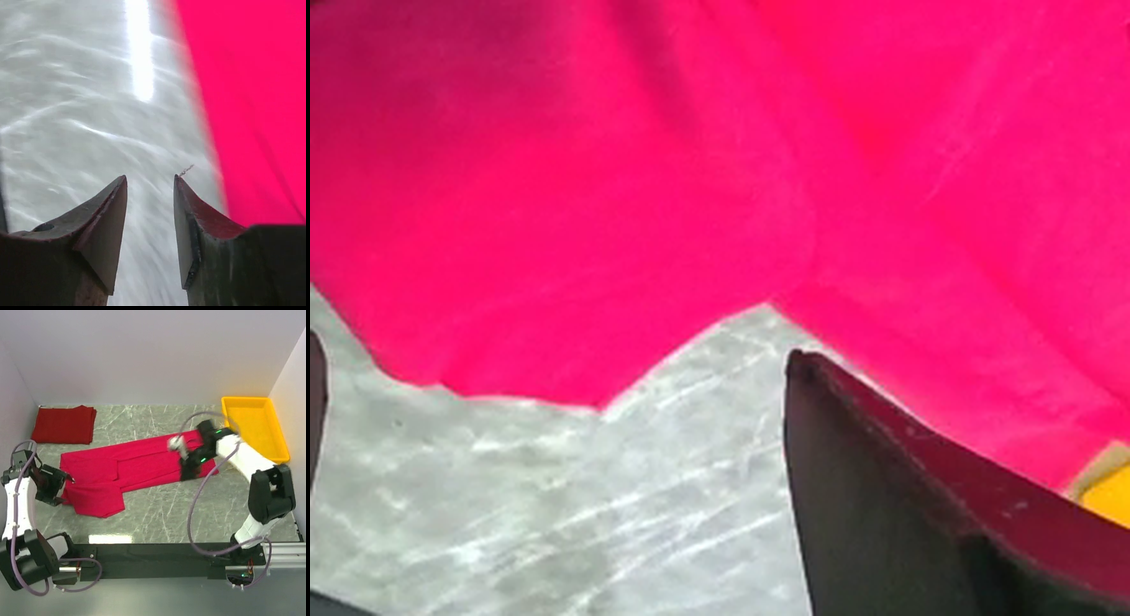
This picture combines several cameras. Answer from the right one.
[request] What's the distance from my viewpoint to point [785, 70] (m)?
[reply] About 0.267 meters
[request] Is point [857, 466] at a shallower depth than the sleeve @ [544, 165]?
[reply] Yes
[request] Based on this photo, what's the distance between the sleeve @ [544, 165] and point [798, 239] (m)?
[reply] About 0.115 meters
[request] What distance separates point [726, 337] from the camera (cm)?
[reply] About 38.0 centimeters
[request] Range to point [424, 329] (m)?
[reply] About 0.272 meters
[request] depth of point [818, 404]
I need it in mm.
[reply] About 134 millimeters
